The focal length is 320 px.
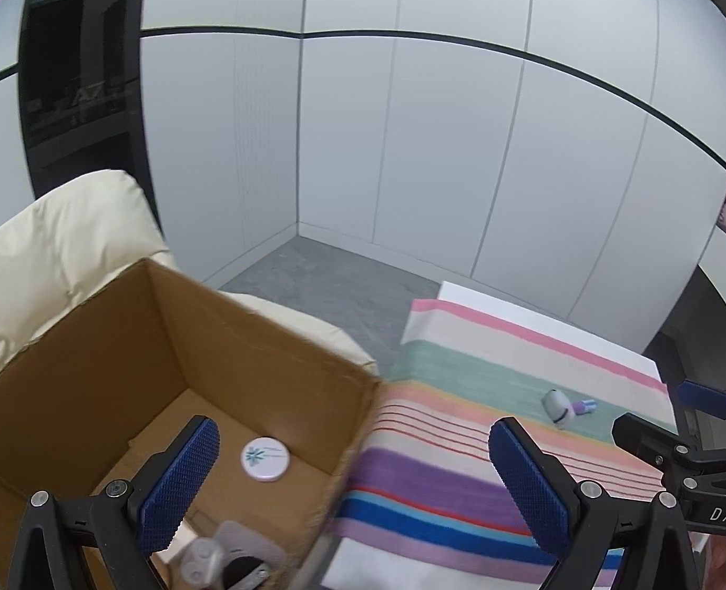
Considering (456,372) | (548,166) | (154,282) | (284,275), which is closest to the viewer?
(154,282)

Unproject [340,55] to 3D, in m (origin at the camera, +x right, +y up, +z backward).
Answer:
(-0.080, 0.979, -1.045)

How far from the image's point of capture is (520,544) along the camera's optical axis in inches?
9.42

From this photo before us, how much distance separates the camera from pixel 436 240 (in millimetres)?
1317

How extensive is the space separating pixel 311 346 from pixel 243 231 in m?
1.197

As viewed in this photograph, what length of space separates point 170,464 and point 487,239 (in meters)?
1.287

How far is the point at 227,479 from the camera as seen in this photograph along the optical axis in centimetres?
30.8

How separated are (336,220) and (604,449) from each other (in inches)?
54.58

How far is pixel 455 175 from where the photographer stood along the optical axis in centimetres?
113.3

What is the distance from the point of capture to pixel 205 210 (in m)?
1.051

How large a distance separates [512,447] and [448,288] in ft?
1.721

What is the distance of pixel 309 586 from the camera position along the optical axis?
0.793 feet

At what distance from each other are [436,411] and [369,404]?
7.42 inches

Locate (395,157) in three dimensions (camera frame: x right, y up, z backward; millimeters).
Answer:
(130, 552, -1207)

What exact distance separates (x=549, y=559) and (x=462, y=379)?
27.3cm

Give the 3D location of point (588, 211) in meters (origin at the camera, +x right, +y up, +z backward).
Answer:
(0.812, 0.322, -0.933)

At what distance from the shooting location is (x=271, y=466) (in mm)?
321

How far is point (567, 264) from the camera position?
107.2 centimetres

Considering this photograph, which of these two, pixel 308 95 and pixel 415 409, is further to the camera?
pixel 308 95

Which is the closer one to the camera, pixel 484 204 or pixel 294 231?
pixel 484 204

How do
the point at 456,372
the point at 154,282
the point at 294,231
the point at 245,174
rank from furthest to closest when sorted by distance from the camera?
the point at 294,231, the point at 245,174, the point at 456,372, the point at 154,282

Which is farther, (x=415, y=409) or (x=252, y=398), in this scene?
(x=415, y=409)

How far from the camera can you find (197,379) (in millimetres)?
373
